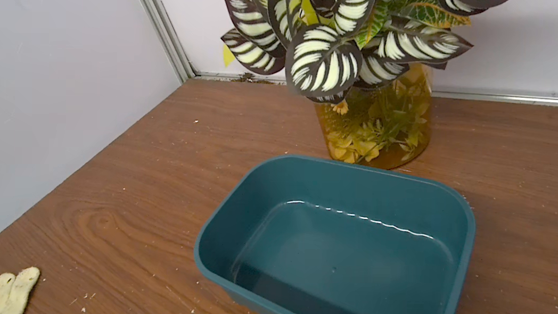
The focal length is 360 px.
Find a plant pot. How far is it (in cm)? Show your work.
Position in the image: (375, 129)
Edge pixels: (326, 146), (430, 105)
Size in pixels = sqrt((430 - 326)**2 + (146 - 105)**2) = 112 px
Actual size ~ 13.3 cm
Depth = focal length * actual size / size in pixels = 360 * 13.3 / 112 = 42.8 cm
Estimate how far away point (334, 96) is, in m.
0.282
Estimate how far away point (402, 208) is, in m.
0.371
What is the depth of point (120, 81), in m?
0.777
